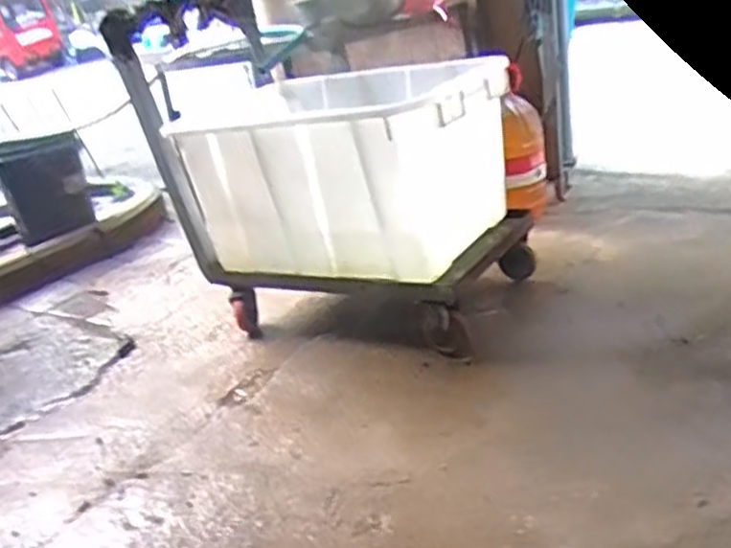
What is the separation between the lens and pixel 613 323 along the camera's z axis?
160.8cm

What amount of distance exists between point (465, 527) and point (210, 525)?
0.384 m

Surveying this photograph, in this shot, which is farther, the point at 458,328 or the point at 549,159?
the point at 549,159

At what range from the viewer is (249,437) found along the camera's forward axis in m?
1.360

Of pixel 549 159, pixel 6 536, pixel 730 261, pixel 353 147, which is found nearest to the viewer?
pixel 6 536

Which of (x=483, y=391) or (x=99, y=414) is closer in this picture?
(x=483, y=391)

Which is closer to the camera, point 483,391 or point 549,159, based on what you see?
point 483,391

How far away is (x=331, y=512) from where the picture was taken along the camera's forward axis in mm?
1115

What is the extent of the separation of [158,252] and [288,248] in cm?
107.4

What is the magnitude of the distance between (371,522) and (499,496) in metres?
0.196

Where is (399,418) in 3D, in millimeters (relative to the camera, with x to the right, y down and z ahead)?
(61, 257, 1340)

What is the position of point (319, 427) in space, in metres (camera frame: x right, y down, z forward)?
(-0.083, 0.277, 1.356)

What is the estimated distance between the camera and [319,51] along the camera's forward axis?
2.300 m

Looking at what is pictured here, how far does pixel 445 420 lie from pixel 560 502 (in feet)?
0.967

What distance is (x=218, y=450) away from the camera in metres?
1.324

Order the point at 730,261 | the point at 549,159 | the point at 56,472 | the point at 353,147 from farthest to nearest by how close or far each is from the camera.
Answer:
the point at 549,159, the point at 730,261, the point at 353,147, the point at 56,472

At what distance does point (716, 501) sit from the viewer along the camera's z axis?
3.443 feet

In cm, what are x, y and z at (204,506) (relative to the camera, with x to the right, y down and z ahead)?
(-25.3, 36.5, 117.9)

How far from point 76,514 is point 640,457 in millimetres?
900

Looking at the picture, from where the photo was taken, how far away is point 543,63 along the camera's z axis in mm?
2352

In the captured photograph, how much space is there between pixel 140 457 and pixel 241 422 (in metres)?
0.192

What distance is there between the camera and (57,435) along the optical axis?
4.942 feet

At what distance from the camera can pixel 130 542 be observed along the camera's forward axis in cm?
112.3
